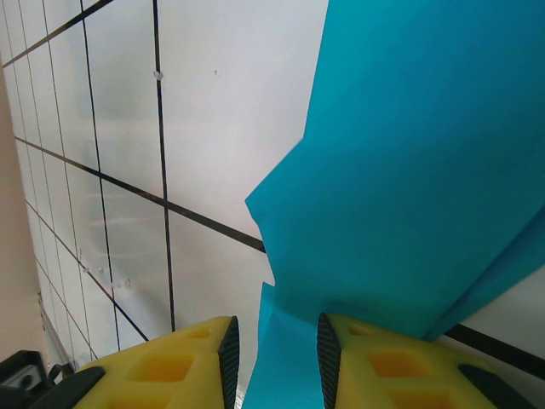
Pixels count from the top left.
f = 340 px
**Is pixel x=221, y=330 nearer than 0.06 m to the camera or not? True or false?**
False

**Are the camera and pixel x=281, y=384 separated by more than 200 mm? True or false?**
False

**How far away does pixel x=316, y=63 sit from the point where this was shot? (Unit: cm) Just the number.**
8.6

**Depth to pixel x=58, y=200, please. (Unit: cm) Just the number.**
35.3

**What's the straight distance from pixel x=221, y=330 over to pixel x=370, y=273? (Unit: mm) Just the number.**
37

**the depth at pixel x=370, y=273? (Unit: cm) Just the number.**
8.0

